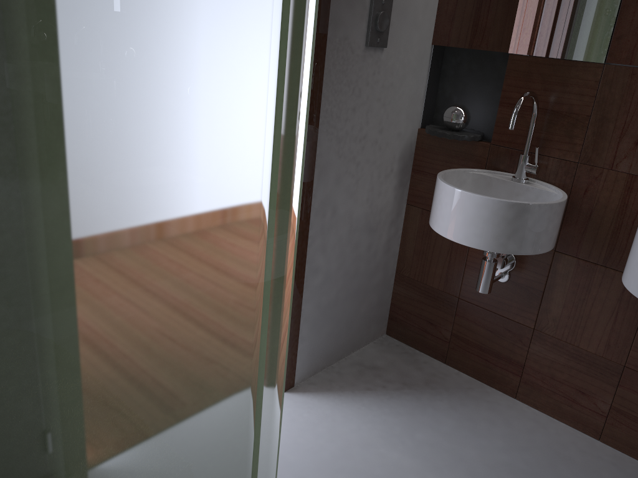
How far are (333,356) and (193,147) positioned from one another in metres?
1.85

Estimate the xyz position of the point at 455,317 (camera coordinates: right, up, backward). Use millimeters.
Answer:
(565, -326, -2284)

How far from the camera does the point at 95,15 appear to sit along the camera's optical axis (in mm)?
417

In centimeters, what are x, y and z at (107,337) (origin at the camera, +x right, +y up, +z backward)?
(-20, -9, -51)

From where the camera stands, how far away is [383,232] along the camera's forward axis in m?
2.27

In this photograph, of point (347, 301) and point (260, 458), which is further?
point (347, 301)

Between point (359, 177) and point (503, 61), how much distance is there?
2.27 ft

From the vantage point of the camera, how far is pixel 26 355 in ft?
1.51

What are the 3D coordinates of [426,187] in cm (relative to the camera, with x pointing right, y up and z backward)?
(44, 21, -225)

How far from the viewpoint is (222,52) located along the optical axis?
511 millimetres

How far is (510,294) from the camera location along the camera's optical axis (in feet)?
6.88

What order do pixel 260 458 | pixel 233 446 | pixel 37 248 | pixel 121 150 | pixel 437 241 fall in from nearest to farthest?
pixel 37 248, pixel 121 150, pixel 233 446, pixel 260 458, pixel 437 241

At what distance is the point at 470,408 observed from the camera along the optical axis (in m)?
2.10

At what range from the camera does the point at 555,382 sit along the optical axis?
205cm

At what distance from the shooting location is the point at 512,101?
1945 mm

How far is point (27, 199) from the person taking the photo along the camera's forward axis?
420 millimetres

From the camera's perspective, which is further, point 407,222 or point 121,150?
point 407,222

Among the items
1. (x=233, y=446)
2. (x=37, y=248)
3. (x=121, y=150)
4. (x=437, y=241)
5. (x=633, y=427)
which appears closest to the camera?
(x=37, y=248)

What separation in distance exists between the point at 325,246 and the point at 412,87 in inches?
27.5

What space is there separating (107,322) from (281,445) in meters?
1.44

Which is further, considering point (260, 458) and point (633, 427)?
point (633, 427)

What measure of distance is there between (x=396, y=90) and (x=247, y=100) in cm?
157

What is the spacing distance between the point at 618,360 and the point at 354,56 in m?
1.36
